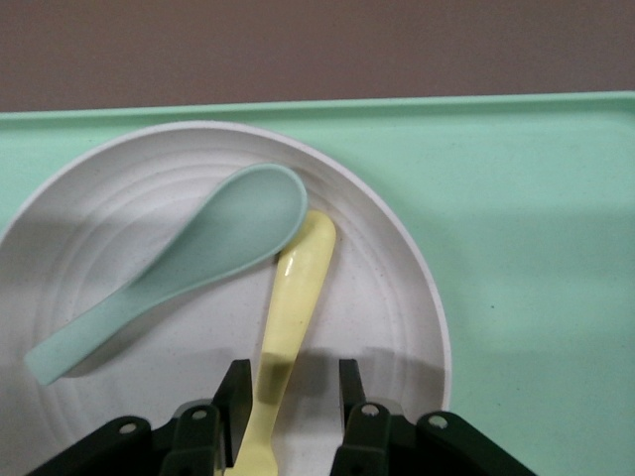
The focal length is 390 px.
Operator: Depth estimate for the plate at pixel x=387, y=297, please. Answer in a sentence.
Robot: In camera coordinates, the plate at pixel x=387, y=297 has a depth of 174 millimetres.
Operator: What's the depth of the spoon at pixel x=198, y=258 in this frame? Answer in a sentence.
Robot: Relative to the camera, the spoon at pixel x=198, y=258 sits at a depth of 163 millimetres.
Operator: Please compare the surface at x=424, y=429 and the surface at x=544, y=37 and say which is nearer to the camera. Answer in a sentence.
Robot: Between the surface at x=424, y=429 and the surface at x=544, y=37, the lens is nearest to the surface at x=424, y=429.
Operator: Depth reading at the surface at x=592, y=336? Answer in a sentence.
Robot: The distance between the lens and the surface at x=592, y=336 is 174 millimetres.
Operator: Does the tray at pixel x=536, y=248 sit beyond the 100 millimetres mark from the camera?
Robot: Yes.
